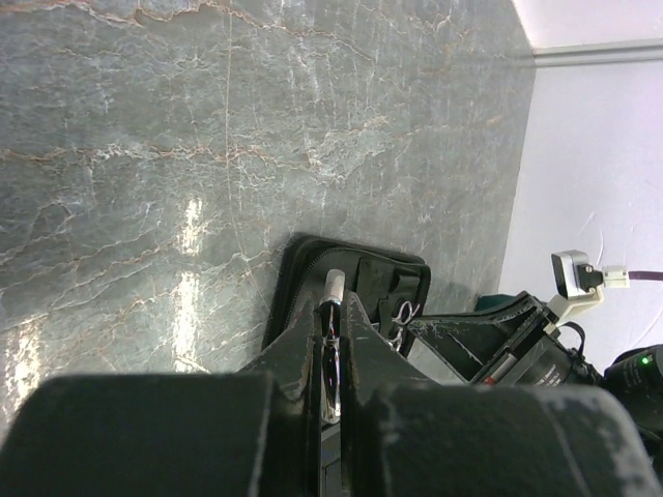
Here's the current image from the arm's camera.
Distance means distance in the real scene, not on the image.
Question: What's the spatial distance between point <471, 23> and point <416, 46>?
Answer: 14.7 centimeters.

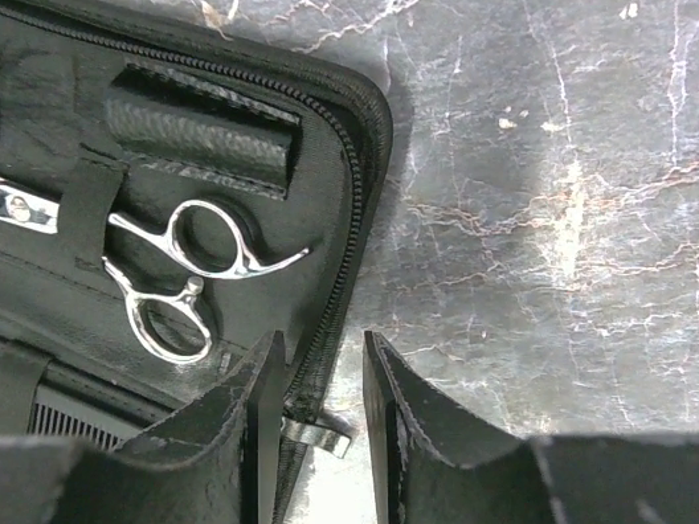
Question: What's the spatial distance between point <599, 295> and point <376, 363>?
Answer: 6.5 centimeters.

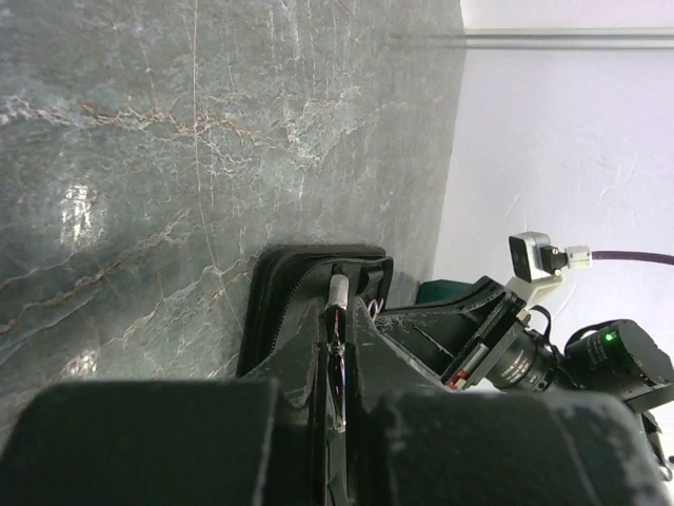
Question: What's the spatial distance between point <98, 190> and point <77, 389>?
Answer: 8.4 centimeters.

